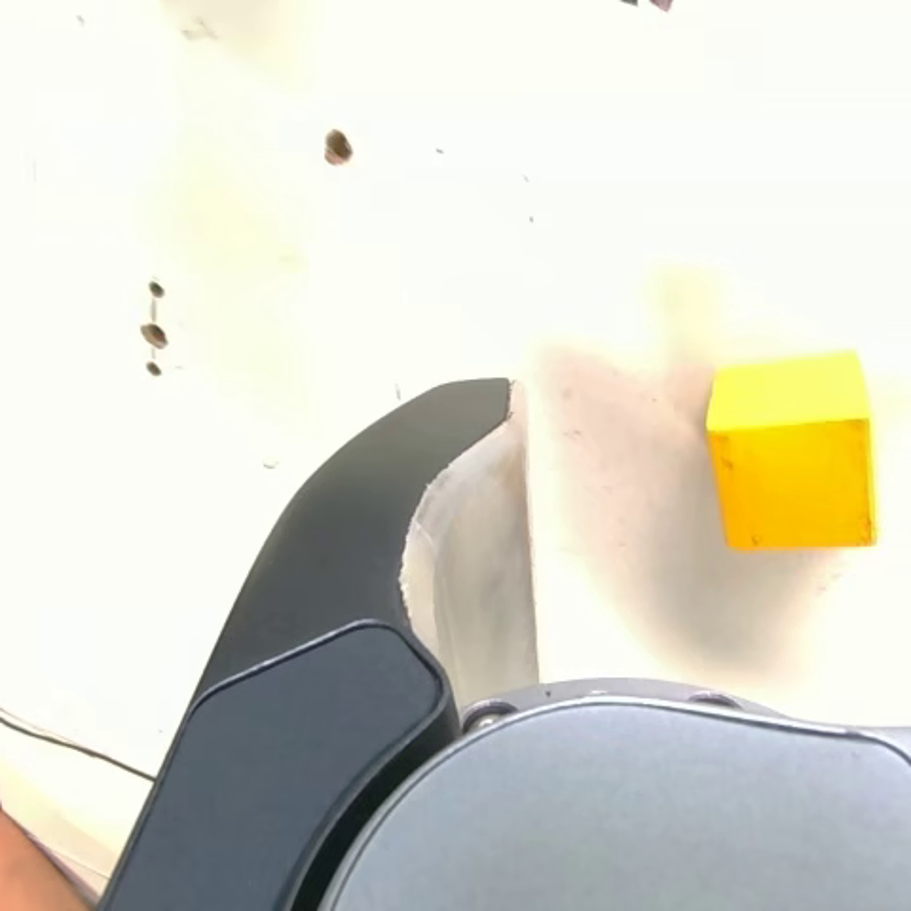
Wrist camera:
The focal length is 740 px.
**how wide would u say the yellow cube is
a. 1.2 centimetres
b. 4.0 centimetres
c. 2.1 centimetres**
b

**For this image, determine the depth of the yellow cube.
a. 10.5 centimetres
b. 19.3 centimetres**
b

